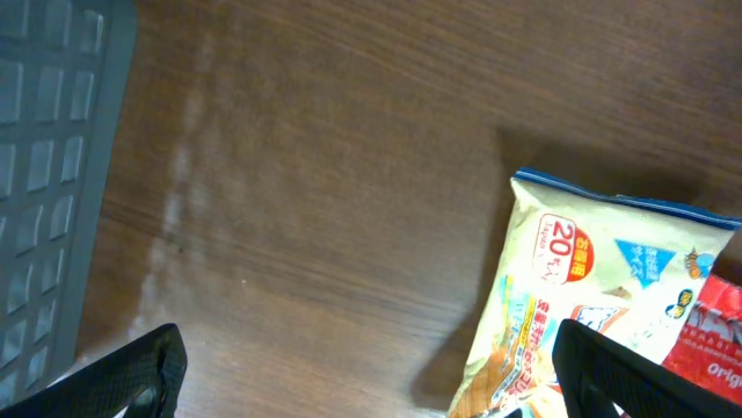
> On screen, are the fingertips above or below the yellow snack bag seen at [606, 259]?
below
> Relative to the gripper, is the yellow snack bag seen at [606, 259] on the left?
no
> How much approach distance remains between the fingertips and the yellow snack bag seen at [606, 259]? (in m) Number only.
0.109
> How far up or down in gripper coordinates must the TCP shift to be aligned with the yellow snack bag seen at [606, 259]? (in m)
down by 0.047
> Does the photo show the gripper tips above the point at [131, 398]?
yes
